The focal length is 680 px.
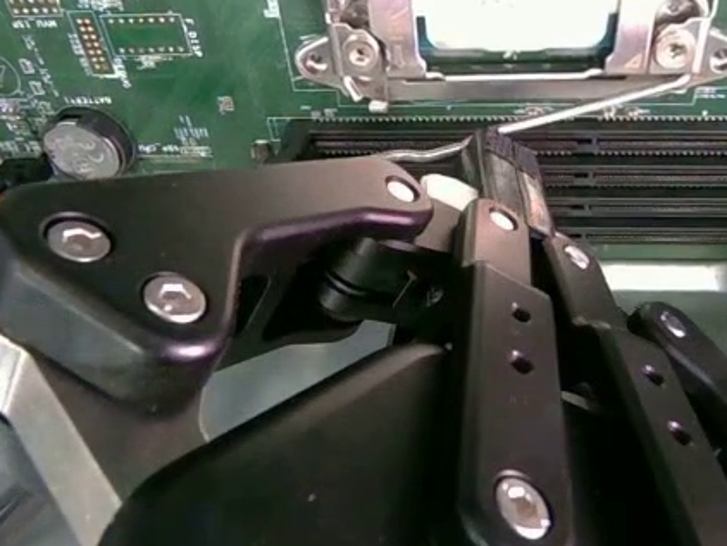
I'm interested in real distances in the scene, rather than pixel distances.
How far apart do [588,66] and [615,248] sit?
2.36 inches

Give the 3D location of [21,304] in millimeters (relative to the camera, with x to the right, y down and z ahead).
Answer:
(-34, 3, 73)

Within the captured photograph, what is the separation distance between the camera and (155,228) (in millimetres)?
83

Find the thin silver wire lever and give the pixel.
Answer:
[607, 105]

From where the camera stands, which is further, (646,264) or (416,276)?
(646,264)

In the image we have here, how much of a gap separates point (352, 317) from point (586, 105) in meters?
0.082

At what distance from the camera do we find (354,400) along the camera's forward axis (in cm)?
8.0

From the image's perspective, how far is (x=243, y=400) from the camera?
0.579 ft

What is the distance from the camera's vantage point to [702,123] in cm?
15.4

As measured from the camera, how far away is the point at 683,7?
0.134m

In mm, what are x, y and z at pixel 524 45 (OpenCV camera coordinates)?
(35, -49, 142)

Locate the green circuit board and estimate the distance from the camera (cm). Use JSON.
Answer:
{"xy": [143, 38], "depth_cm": 16.6}

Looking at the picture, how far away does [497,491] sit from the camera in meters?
0.066

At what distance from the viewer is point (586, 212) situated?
17.5cm

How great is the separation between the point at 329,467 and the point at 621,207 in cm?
13.0

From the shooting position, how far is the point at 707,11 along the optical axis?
133mm

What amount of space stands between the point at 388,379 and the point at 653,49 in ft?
0.333

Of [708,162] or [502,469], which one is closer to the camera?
[502,469]

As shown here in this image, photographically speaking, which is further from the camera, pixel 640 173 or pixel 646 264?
pixel 646 264
